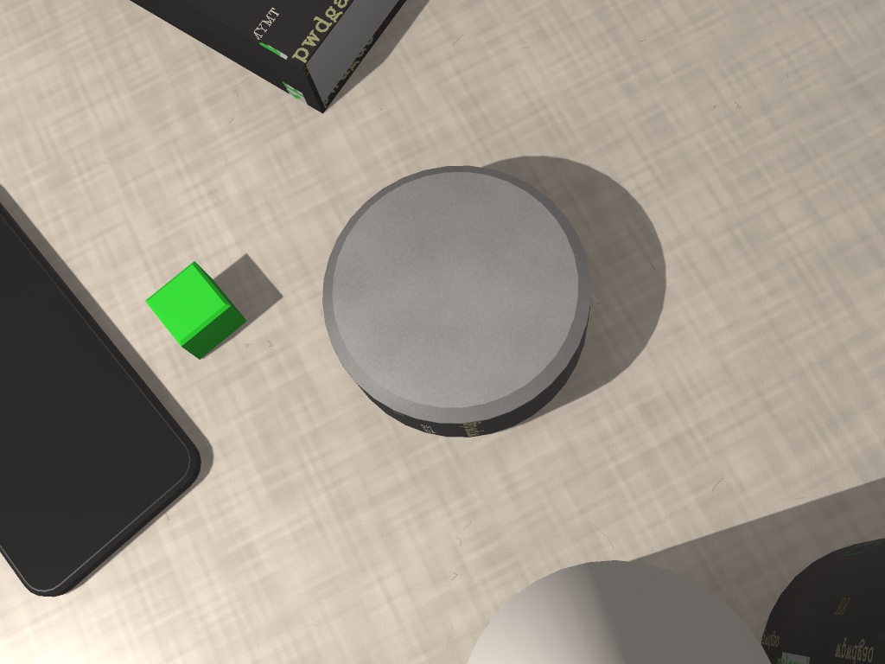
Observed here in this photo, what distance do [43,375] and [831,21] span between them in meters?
0.305

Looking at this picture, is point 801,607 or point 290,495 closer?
point 801,607

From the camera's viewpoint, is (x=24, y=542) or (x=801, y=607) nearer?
(x=801, y=607)

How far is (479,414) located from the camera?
0.310m

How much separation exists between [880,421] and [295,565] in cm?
19.5

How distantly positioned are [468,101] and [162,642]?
0.704 ft

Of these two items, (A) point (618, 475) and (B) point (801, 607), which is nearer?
(B) point (801, 607)

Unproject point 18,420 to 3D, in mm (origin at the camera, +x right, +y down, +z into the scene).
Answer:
(-145, 30, 349)

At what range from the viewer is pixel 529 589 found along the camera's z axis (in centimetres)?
19.1

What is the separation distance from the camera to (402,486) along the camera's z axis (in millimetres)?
339

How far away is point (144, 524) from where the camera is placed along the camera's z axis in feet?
1.119

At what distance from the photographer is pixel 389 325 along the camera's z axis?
31.7 cm

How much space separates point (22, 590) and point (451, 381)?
0.536ft

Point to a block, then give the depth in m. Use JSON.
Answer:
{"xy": [195, 310], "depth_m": 0.340}

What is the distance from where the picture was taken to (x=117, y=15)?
1.304ft

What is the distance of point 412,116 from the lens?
374 mm

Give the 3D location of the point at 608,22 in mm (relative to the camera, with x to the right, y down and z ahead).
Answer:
(61, -114, 376)

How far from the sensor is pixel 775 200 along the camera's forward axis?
1.154 ft
